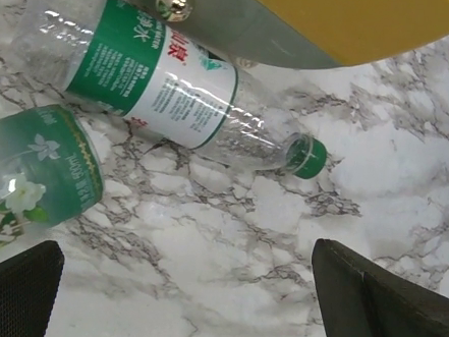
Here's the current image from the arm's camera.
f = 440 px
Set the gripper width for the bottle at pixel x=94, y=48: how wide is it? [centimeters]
5.9 cm
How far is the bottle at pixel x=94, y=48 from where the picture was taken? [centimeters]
23.6 cm
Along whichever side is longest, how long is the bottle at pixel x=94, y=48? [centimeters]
22.2 cm
